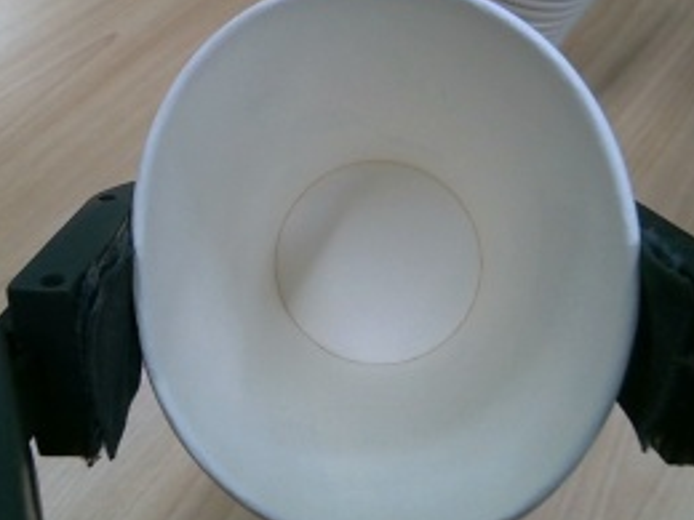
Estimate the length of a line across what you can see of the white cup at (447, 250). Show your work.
Actual span ≈ 7.0 cm
Edge pixels: (137, 250), (636, 250)
Apparent span = 636 − 137 = 499 px
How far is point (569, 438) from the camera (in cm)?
7.6
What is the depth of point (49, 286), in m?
0.068
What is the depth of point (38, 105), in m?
0.249
